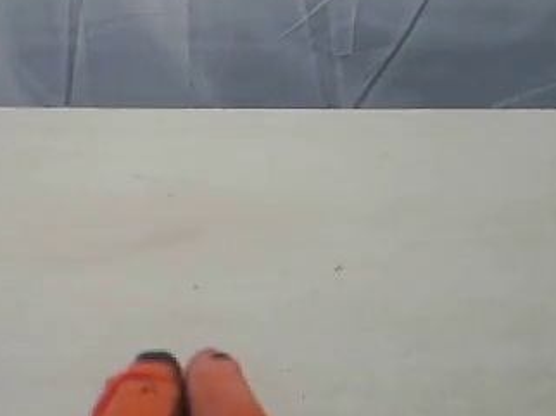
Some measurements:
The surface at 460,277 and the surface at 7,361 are 25.3 centimeters apart.
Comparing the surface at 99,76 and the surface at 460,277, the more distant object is the surface at 99,76.
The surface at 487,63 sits 82.3 centimeters from the camera.
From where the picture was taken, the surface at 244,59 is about 80.7 centimeters away.
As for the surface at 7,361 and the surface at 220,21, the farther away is the surface at 220,21.
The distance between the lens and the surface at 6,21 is 77.1 centimeters.
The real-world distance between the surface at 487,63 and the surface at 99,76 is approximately 36.7 centimeters.
